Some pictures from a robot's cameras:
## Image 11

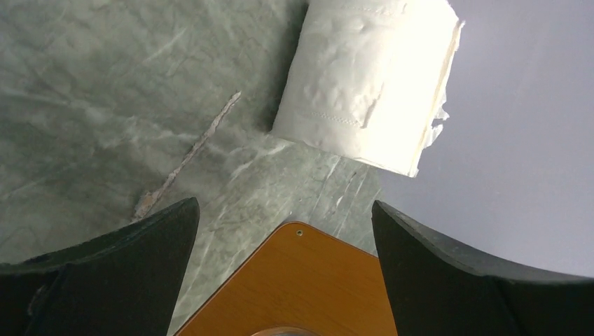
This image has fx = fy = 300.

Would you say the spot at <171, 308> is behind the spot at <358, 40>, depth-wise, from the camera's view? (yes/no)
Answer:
no
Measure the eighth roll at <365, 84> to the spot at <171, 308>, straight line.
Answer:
Around 14.1 cm, point to point.
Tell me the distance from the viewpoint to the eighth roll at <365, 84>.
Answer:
16.5 cm.
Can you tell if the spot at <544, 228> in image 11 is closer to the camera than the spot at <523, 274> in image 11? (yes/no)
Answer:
no
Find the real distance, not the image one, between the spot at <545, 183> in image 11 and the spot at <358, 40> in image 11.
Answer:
Somewhere around 27.1 cm.
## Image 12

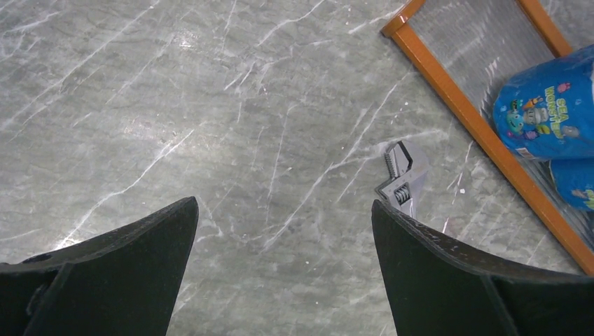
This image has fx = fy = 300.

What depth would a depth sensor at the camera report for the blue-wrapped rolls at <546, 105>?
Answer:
Looks like 29.6 cm.
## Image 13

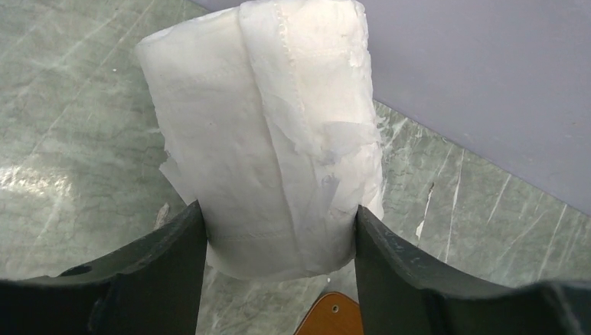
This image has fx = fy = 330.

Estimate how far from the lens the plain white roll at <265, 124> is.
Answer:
About 11.7 cm from the camera.
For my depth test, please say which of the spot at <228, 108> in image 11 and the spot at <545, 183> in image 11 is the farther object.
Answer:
The farther one is the spot at <545, 183> in image 11.
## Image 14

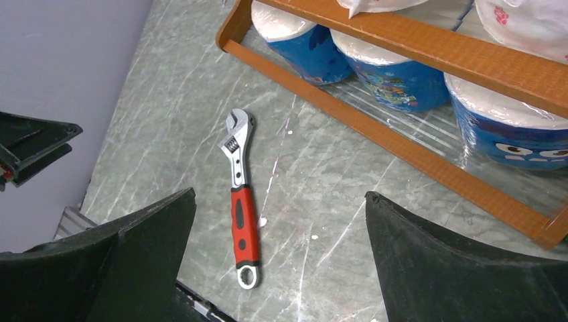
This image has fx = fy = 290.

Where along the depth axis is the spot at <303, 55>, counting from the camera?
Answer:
The spot at <303, 55> sits about 30.1 cm away.
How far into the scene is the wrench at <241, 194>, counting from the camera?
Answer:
Depth: 39.9 cm.
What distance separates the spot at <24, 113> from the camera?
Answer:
60.3 cm, roughly.
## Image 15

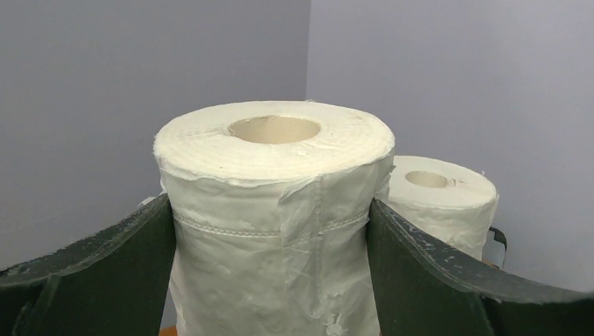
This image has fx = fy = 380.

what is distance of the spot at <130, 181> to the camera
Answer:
It's 50.4 cm away.
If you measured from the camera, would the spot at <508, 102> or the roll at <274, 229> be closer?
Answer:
It's the roll at <274, 229>.
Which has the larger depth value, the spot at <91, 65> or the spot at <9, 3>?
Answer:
The spot at <91, 65> is more distant.
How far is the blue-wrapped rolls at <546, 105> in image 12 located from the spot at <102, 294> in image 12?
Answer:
38.2 cm or so.
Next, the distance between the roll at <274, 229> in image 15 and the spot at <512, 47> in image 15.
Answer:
About 59.8 cm.
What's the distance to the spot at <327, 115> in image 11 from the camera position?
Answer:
It's about 17.0 cm away.
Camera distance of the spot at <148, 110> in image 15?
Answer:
Around 50.2 cm.
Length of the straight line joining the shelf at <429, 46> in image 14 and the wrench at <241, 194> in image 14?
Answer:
Straight line: 29.8 cm.
